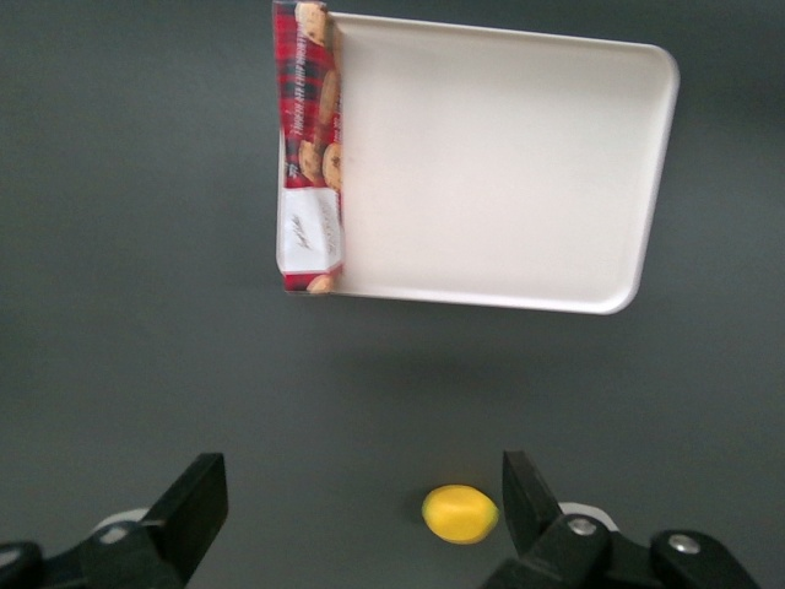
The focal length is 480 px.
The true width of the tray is 323 millimetres.
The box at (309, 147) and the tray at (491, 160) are 184 millimetres apart.
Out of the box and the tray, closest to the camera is the box.
